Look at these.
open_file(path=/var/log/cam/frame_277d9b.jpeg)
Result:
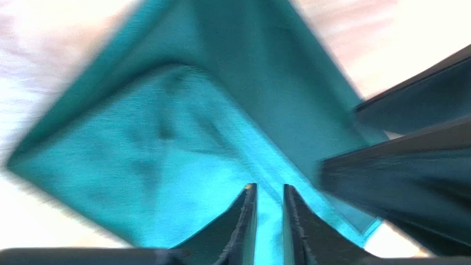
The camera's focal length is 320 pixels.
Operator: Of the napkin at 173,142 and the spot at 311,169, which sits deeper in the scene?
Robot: The spot at 311,169
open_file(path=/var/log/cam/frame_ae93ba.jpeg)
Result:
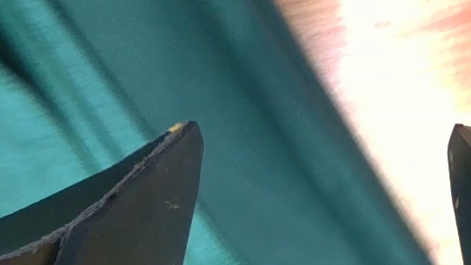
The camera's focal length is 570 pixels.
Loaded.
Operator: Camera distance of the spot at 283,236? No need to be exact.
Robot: 24 cm
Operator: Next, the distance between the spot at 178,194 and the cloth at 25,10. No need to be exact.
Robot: 10 cm
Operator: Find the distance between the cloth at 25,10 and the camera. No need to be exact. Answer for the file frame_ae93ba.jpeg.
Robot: 19 cm
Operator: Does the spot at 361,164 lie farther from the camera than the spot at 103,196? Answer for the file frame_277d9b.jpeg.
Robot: No
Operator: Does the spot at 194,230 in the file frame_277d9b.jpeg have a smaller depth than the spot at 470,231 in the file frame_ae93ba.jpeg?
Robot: No
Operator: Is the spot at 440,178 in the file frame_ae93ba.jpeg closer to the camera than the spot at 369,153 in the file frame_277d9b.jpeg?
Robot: No
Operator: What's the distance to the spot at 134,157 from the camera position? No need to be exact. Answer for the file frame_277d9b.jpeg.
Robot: 17 cm
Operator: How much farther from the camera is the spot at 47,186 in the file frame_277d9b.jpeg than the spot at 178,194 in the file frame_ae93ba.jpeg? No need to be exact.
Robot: 3 cm
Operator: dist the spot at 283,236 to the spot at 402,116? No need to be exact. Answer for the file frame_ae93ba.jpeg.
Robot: 7 cm
